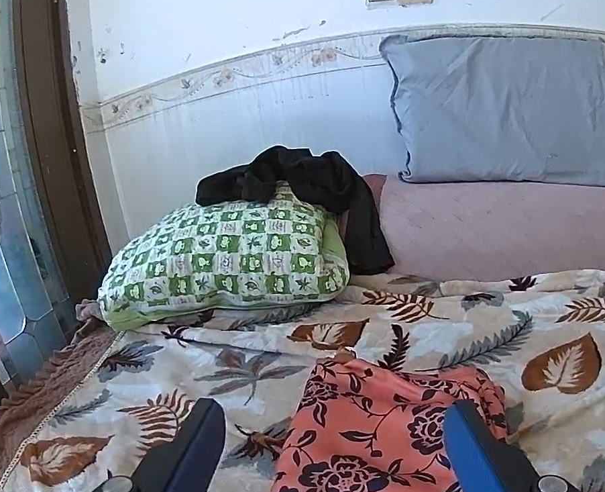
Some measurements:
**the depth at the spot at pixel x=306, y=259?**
0.747 m

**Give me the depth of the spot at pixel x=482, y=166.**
0.854 m

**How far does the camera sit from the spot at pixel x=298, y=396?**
0.554 m

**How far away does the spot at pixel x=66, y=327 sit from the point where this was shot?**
1.128 m

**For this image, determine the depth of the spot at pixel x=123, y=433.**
0.495 m

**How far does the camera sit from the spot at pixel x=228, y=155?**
1.194 m

